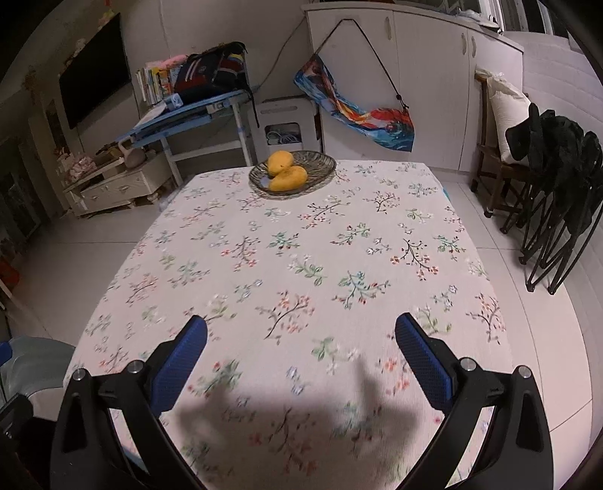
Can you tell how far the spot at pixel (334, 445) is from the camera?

Estimated at 114 mm.

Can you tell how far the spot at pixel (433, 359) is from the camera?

Estimated at 69 mm.

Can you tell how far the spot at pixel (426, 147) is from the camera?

Estimated at 1025 mm.

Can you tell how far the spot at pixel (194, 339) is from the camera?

Estimated at 89 mm.

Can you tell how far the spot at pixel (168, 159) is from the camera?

Estimated at 1293 mm.

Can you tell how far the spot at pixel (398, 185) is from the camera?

Estimated at 331 mm.

